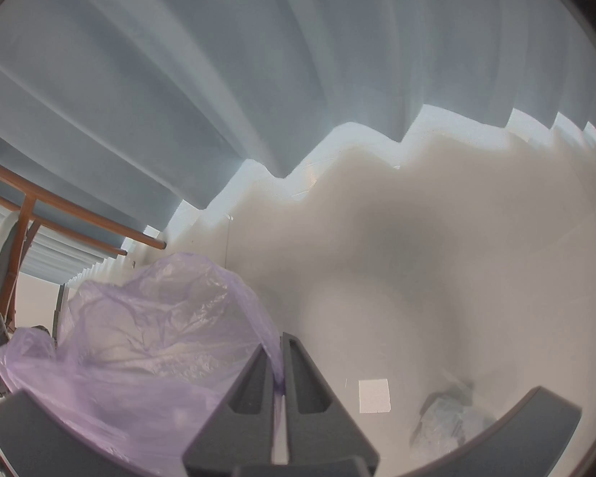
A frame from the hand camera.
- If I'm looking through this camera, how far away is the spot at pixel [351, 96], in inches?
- It's roughly 10.4 in from the lens.
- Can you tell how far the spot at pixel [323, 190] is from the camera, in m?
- About 0.337 m from the camera.
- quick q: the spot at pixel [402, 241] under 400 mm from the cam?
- yes
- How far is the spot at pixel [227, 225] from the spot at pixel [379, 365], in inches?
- It comes to 14.7 in.
